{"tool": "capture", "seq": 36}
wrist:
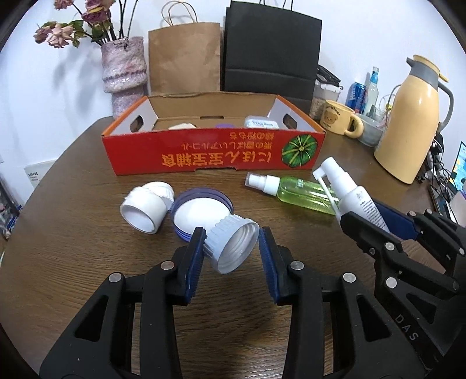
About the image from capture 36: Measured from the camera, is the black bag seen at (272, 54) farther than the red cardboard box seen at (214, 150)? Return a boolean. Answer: True
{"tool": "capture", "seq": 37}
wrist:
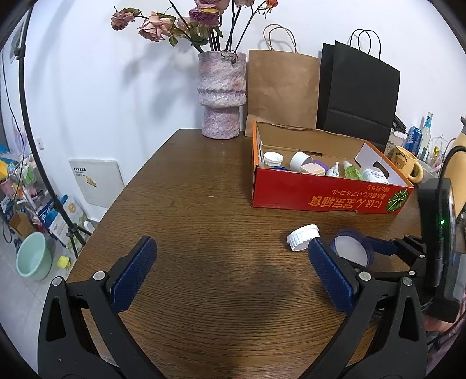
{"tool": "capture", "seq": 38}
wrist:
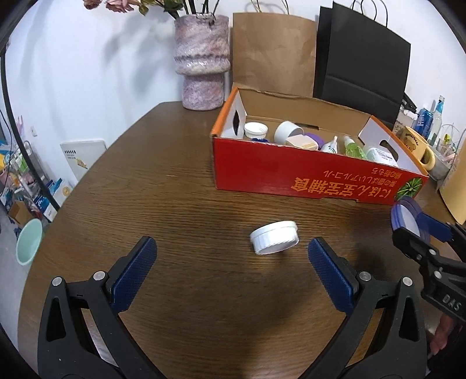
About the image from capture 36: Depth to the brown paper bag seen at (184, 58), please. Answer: About 37.7 centimetres.
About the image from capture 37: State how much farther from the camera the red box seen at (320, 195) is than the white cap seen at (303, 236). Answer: 5.6 centimetres behind.
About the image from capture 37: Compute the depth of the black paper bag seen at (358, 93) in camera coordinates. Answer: It's 35.0 centimetres away.
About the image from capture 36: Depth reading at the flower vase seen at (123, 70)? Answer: Approximately 31.7 centimetres.
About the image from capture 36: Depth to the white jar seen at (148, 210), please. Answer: I'd estimate 15.2 centimetres.
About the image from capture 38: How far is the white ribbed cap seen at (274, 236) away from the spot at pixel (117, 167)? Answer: About 25.0 centimetres.
